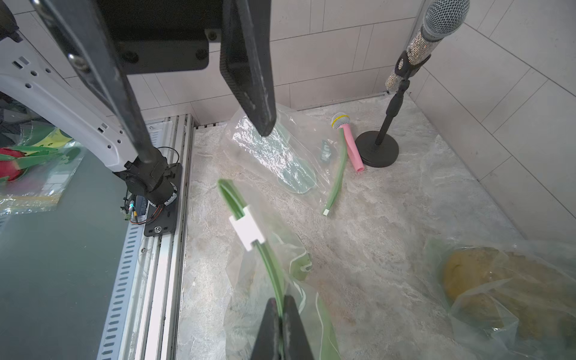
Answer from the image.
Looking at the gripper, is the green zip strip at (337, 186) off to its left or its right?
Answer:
Right.
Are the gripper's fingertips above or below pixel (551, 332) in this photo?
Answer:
Above.
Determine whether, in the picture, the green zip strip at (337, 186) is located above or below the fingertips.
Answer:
Above.
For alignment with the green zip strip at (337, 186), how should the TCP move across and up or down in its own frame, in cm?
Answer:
Right 14.1 cm / down 13.0 cm.
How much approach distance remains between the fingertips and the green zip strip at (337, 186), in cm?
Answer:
Approximately 39.5 cm.
